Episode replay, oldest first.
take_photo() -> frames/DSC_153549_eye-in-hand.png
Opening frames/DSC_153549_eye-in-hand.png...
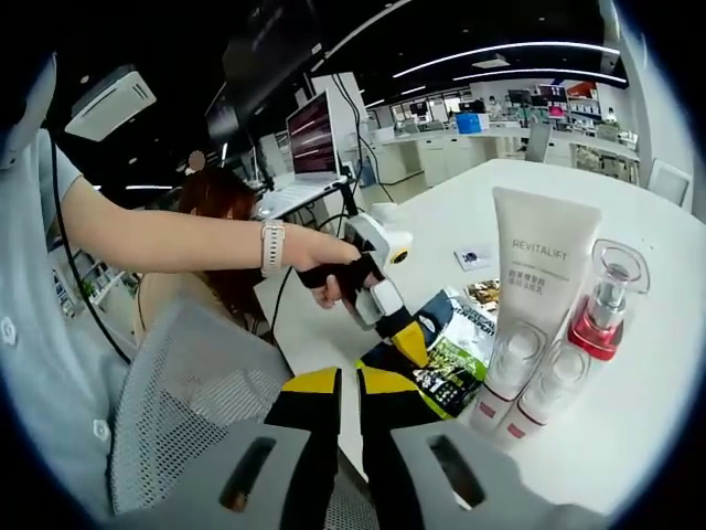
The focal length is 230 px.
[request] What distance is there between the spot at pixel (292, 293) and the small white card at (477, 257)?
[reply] 335 mm
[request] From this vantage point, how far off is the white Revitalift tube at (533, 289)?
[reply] 95 mm
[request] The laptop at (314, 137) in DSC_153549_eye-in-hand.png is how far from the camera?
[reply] 567 mm
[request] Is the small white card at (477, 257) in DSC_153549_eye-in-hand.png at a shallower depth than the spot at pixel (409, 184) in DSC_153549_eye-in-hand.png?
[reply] yep
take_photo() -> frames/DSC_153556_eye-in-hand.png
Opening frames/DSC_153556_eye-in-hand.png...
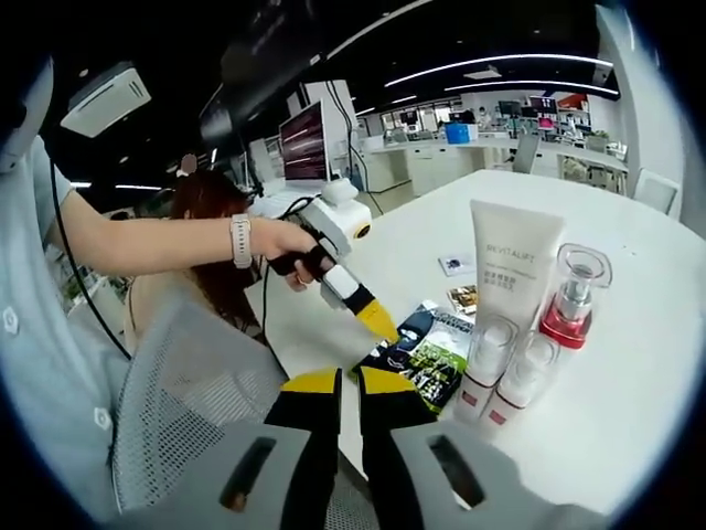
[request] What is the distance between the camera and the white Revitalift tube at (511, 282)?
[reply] 116 mm
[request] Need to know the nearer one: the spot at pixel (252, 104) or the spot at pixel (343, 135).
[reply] the spot at pixel (252, 104)
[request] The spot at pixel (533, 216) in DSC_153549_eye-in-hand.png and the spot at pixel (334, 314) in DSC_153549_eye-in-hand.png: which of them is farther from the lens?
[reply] the spot at pixel (334, 314) in DSC_153549_eye-in-hand.png
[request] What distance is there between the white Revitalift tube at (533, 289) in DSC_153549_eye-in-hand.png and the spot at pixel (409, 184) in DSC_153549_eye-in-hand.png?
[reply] 3400 mm
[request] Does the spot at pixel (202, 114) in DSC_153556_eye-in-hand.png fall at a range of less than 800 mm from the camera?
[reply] nope
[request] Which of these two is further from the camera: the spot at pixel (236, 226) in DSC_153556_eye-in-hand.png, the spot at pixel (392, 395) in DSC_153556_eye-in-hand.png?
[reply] the spot at pixel (236, 226) in DSC_153556_eye-in-hand.png
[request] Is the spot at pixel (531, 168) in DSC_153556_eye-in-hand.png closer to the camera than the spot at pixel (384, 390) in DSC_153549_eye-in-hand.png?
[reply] nope
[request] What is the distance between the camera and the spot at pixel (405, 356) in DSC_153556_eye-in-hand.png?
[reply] 251 mm
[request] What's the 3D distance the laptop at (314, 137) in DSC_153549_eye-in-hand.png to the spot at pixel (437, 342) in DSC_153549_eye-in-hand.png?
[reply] 582 mm
